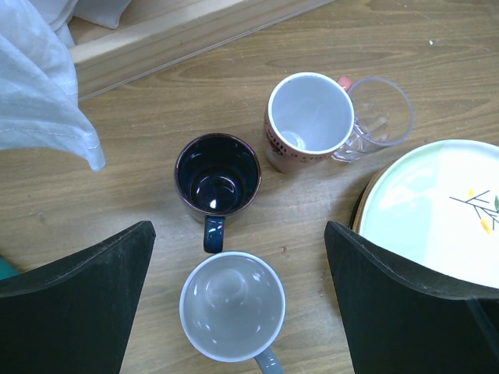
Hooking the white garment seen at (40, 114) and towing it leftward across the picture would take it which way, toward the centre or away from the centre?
away from the centre
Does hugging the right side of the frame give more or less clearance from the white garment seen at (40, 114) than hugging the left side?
more
